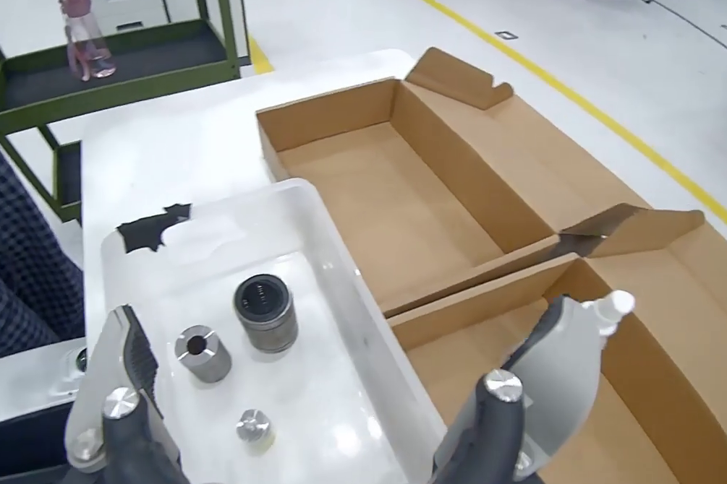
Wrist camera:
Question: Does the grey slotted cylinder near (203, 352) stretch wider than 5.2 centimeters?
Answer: no

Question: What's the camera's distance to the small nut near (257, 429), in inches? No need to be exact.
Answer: 11 inches

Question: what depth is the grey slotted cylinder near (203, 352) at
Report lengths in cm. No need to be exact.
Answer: 30 centimeters

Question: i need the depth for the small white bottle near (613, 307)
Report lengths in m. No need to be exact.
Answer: 0.21 meters

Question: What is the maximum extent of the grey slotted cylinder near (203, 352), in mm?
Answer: 58 millimeters

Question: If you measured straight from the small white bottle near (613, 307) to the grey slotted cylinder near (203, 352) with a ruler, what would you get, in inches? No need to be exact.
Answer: 12 inches

